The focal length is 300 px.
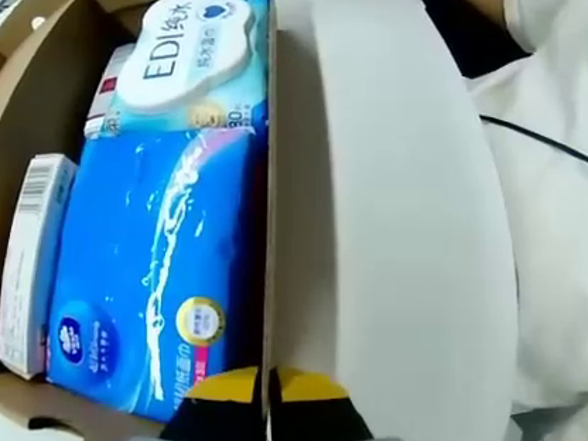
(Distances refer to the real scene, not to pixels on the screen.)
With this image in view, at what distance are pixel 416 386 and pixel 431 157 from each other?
0.150 metres

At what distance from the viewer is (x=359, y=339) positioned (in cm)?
15.8

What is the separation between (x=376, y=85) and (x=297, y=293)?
0.544ft

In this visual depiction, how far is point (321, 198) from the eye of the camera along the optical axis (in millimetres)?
182

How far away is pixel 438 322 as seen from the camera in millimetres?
160

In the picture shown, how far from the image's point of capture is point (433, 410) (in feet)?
0.472

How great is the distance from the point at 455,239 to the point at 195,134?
6.55 inches

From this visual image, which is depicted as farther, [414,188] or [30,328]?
[414,188]

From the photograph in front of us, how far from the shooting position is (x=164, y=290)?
0.345 ft

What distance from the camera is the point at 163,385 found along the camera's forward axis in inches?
3.73

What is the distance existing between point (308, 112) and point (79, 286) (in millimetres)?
177

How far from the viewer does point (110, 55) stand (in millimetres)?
186

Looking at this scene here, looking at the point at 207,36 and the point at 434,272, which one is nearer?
the point at 207,36

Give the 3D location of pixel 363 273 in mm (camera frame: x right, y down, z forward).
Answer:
(41, 30, 169)

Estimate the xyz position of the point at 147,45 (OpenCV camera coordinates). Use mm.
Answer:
(-82, -105, 139)

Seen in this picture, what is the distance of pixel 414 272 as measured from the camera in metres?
0.169

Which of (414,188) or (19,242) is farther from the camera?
(414,188)

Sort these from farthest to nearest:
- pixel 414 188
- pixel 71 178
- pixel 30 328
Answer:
pixel 414 188 > pixel 71 178 > pixel 30 328

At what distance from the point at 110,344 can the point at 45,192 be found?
0.275ft

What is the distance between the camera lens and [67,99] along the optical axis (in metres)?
0.148

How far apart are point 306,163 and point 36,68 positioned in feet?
0.623

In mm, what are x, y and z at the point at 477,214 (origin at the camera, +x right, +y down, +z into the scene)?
(129, -6, 182)

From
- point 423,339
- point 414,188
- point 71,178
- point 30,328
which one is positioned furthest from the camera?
point 414,188
